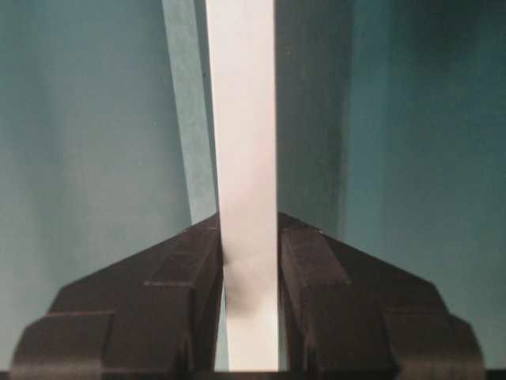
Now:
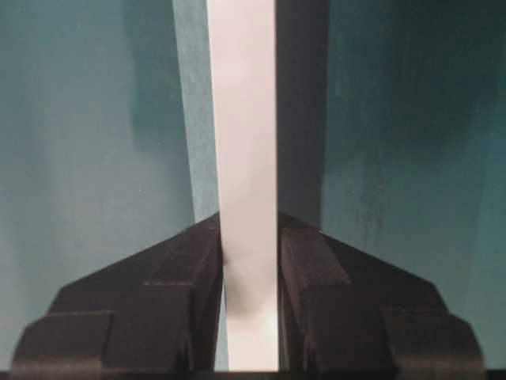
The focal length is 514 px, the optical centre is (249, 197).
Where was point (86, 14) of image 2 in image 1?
[90, 13]
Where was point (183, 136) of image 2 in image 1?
[174, 116]
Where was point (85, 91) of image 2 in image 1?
[90, 79]
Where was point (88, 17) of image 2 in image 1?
[91, 15]
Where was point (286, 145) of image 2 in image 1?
hidden
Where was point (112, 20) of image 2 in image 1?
[112, 18]
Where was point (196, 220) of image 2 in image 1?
[187, 190]
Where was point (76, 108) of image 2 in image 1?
[82, 94]
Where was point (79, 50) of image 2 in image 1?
[84, 44]
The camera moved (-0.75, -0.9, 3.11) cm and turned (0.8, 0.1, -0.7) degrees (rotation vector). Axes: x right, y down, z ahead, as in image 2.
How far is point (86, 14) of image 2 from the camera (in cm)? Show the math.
Match in image 1: (90, 13)
Lens distortion: small
Without the rotation = (90, 13) rotated by (-0.8, -0.1, 0.7) degrees = (92, 19)
Parallax in x = 92 - 86 = 6 px, too small to triangulate
Depth by eye ≈ 16.4 cm
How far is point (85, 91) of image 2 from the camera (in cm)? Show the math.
Match in image 1: (90, 79)
Lens distortion: small
Without the rotation = (90, 79) rotated by (-0.8, -0.1, 0.7) degrees = (91, 85)
Parallax in x = 91 - 85 = 6 px, too small to triangulate
Depth by eye ≈ 17.4 cm
